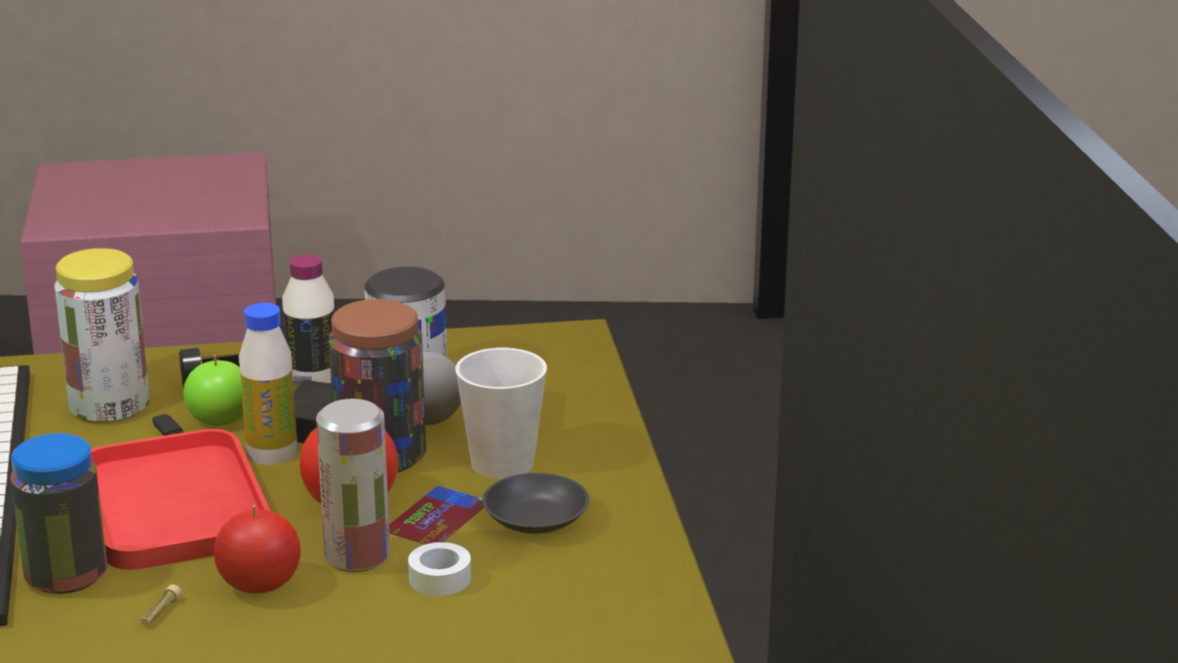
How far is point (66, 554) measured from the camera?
5.362 ft

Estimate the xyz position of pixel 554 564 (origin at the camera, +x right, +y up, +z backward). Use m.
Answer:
(-0.028, -0.189, -1.697)

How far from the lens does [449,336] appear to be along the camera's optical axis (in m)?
2.079

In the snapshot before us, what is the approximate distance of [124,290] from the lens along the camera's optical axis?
186.6 cm

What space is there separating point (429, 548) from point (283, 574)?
12.1cm

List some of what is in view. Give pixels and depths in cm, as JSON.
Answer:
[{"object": "jar", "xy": [58, 513], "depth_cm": 161.8}]

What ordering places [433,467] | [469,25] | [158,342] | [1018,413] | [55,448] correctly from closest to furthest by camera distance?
[1018,413]
[55,448]
[433,467]
[158,342]
[469,25]

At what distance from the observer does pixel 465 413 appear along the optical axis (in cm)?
180.8

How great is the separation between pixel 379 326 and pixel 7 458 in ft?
1.141

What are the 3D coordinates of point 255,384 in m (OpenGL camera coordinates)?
(-0.289, -0.046, -1.810)

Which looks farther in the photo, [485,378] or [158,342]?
[158,342]

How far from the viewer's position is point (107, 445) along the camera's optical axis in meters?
1.838

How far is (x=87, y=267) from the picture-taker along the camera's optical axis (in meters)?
1.866

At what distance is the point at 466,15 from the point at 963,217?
2639mm

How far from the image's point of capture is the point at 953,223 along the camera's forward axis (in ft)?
5.220

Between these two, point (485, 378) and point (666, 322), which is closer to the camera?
point (485, 378)

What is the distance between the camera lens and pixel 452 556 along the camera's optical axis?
168.3 cm

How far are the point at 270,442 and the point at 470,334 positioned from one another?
0.312 m
